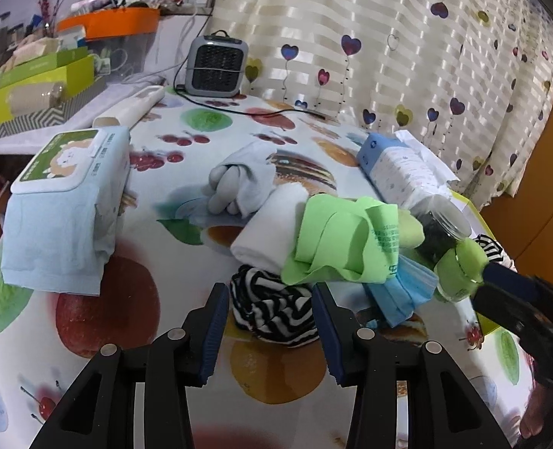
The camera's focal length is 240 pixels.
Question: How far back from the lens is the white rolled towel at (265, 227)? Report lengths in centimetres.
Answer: The depth is 17.2 cm.

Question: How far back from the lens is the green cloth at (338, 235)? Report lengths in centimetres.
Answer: The depth is 16.3 cm.

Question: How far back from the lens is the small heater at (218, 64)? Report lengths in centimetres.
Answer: The depth is 37.2 cm.

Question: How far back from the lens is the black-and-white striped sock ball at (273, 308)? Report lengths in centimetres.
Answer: The depth is 13.3 cm.

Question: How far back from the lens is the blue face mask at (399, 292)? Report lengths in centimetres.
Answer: The depth is 16.1 cm.

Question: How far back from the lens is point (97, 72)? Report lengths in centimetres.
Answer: The depth is 37.0 cm.

